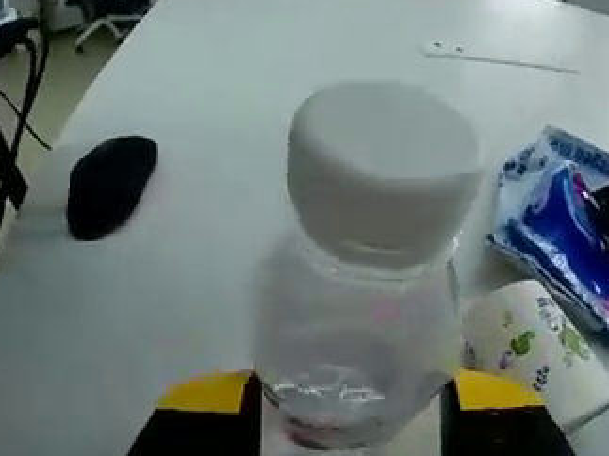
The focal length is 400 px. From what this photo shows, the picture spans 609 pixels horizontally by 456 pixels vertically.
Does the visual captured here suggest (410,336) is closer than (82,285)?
Yes

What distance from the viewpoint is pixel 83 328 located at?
21.9 centimetres

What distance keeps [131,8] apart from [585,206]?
10.068 feet

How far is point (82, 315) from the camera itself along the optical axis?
0.224m

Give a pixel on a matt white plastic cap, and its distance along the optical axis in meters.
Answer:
(381, 161), 0.052 meters

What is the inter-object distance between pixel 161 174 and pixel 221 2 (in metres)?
0.496

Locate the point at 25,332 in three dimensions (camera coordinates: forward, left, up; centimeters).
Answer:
(21.2, 18.9, -7.2)

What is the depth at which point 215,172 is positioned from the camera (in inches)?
12.42

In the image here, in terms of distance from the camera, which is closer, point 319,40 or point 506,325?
point 506,325

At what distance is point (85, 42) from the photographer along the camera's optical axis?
240.8 cm

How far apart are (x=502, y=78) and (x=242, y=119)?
1.144 feet

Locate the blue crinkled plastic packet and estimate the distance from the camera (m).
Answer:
(568, 232), 0.236 m

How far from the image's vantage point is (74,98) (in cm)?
184.2

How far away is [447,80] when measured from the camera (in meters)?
0.438

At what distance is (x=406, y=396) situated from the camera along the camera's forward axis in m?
0.079

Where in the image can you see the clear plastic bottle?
(349,317)

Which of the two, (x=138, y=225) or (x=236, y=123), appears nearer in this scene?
(x=138, y=225)

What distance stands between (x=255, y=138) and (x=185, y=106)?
100 millimetres

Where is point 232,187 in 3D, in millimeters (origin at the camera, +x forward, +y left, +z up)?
(303, 56, 31)

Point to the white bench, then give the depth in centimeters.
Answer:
[302,53], 47.5 centimeters

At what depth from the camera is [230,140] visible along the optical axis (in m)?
0.344
